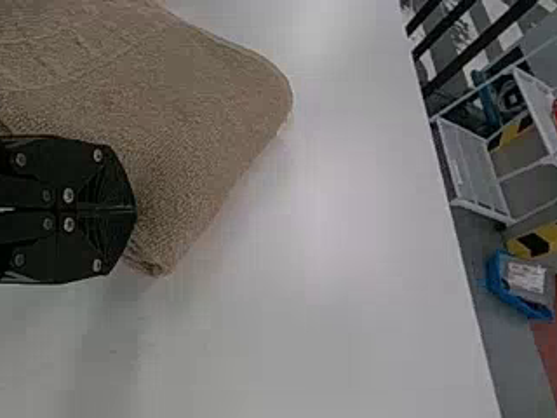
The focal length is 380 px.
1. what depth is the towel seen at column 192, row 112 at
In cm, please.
26.4
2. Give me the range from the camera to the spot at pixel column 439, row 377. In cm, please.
28.2
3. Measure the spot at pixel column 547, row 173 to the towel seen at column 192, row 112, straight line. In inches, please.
81.9
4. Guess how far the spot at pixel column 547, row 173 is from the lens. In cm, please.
185.0
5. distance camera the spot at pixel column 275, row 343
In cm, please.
23.2
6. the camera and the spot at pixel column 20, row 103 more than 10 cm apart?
yes
